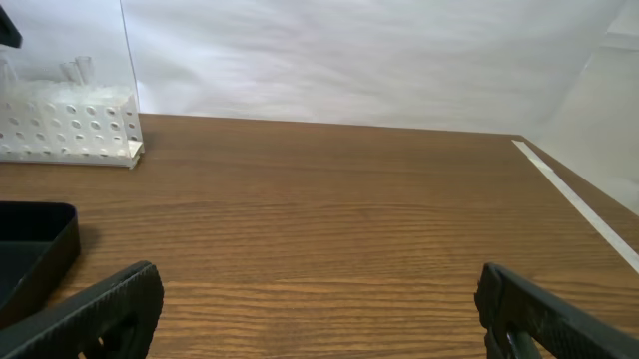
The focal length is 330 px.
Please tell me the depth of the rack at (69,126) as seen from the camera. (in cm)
39.2
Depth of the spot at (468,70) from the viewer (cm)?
60.6
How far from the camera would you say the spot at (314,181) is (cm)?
45.5
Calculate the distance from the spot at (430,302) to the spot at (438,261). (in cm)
6.0
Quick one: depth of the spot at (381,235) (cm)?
37.6
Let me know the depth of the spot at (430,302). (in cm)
30.4
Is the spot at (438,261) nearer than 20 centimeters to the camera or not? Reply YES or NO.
NO
